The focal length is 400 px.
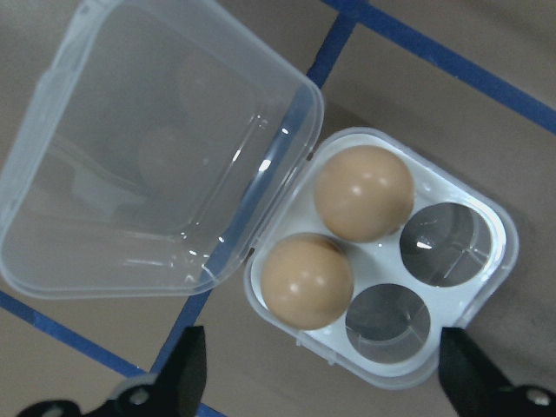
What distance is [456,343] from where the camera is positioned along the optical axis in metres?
0.127

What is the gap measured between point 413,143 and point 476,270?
0.228ft

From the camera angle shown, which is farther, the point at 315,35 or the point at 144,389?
the point at 315,35

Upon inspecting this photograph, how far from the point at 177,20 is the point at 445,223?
173 millimetres

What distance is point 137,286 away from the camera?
233mm

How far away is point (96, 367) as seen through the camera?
246mm

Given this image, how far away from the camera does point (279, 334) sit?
0.760 feet

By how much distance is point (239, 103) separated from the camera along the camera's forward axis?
0.211 meters

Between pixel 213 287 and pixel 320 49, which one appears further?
pixel 213 287

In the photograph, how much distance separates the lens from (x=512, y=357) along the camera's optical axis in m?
0.223

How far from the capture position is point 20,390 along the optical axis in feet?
0.828

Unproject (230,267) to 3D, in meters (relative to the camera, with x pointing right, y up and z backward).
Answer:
(-0.029, -0.033, -0.226)

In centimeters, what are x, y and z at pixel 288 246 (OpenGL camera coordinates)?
(0.3, -1.6, -17.7)

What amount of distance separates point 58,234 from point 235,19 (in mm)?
149

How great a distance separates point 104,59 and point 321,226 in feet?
0.457

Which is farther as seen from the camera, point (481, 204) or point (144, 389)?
point (481, 204)

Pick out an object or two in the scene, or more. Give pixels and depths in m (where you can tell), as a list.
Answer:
- clear lid (148, 156)
- egg tray (382, 261): 0.191 m

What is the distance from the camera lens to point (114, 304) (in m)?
0.237
